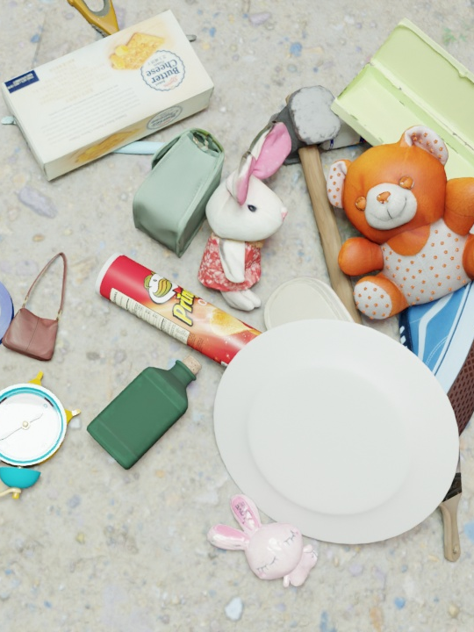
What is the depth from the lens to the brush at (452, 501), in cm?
83.5
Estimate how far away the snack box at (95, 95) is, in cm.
88.2
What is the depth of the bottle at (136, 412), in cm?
83.2
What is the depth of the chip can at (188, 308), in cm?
84.1
